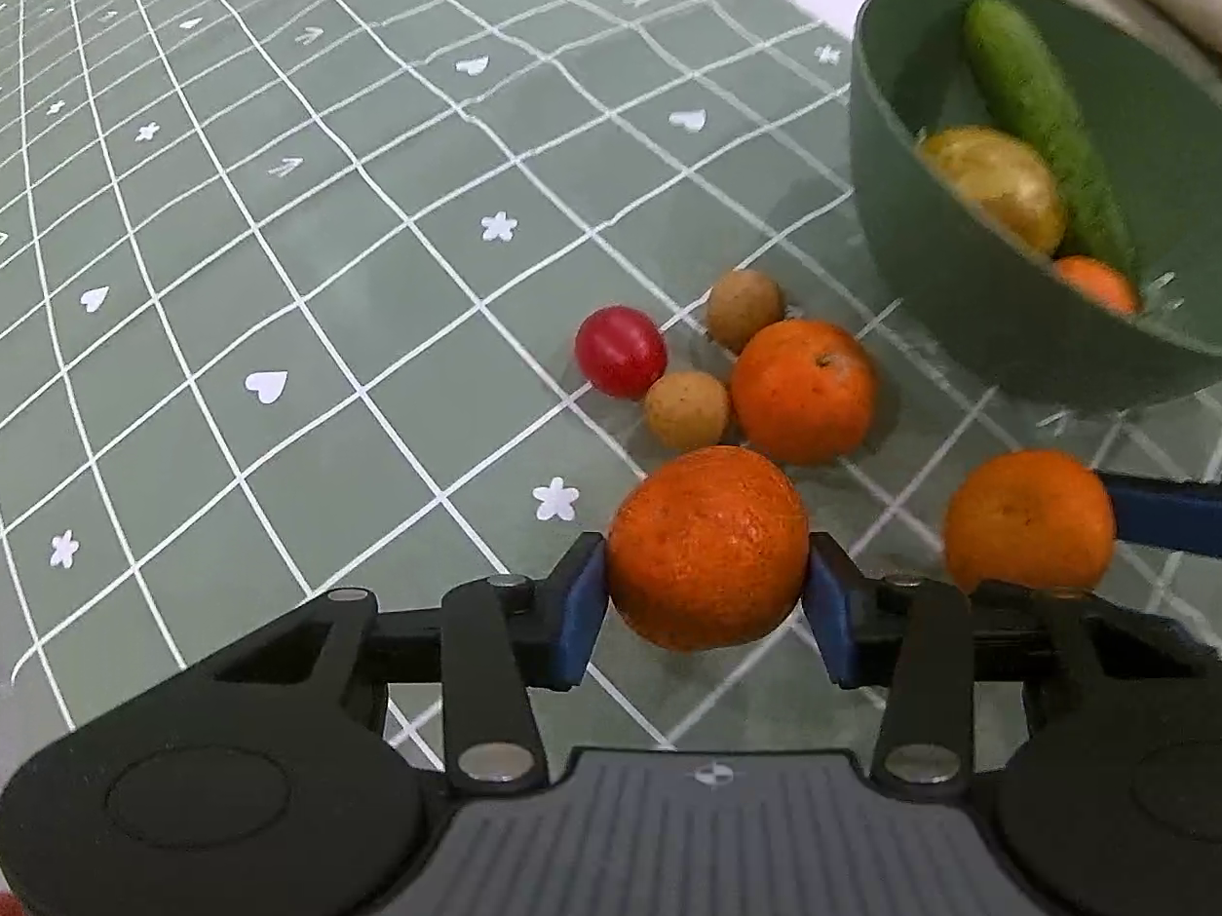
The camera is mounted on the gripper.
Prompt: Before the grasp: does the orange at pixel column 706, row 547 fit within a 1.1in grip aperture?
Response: nope

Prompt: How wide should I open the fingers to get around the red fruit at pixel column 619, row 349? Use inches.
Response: 1in

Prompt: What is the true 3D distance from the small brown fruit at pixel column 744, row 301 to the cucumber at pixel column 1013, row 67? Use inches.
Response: 6in

